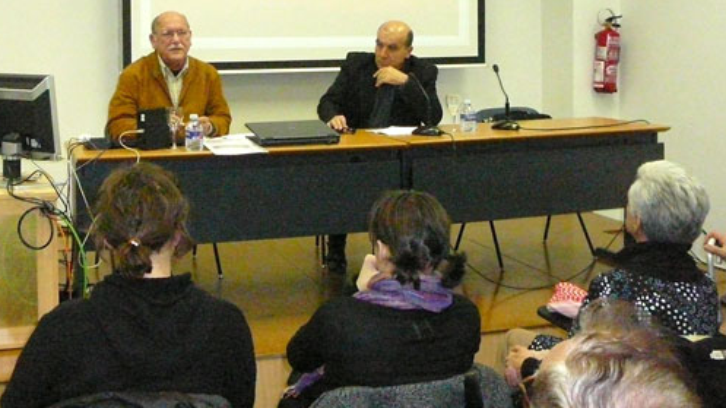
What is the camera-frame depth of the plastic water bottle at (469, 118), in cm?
421.1
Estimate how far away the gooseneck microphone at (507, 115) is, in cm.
427.0
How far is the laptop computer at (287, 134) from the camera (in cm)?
380.7
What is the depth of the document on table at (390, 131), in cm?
427.3
